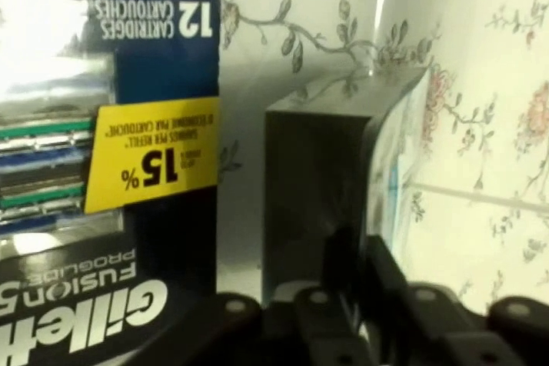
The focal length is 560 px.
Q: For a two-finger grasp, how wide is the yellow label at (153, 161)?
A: Around 2.9 cm across.
